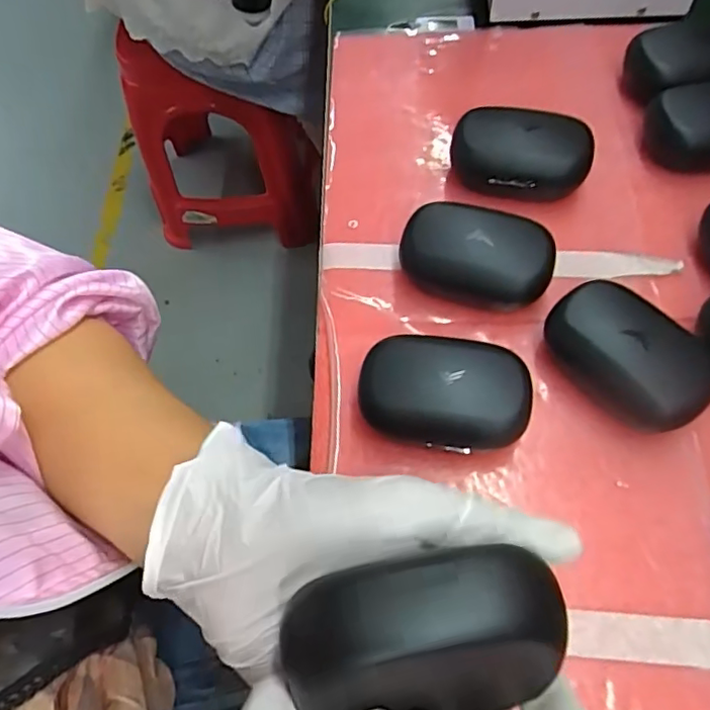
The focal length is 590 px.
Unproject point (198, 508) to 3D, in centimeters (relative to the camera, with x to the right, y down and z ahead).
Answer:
(-5.5, 5.4, 20.5)

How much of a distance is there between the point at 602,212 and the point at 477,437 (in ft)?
0.594

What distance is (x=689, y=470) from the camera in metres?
0.294

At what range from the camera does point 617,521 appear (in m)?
0.288

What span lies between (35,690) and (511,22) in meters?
0.514

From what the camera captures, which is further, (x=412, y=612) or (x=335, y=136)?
(x=335, y=136)

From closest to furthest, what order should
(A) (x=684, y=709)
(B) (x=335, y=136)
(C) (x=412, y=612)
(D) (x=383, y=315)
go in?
(C) (x=412, y=612), (A) (x=684, y=709), (D) (x=383, y=315), (B) (x=335, y=136)

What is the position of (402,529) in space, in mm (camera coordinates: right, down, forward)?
(15, 56, 190)

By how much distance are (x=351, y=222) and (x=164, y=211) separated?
1013 millimetres

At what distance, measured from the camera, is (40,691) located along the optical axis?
0.175m

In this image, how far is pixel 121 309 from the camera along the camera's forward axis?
299mm

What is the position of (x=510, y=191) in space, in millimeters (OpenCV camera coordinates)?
(98, -103, 370)

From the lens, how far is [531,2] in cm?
45.2

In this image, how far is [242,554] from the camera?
0.629 ft

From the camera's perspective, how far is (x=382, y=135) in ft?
1.368

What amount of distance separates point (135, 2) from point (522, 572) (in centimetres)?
97.6

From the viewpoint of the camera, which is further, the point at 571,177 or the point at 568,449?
the point at 571,177

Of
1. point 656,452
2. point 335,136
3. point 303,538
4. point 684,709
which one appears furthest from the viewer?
point 335,136

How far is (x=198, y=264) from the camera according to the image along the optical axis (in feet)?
4.495

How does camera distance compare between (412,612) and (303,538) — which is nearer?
(412,612)

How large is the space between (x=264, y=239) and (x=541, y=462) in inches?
43.94

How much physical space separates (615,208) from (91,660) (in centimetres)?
36.6

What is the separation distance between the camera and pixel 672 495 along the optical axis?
0.290 metres
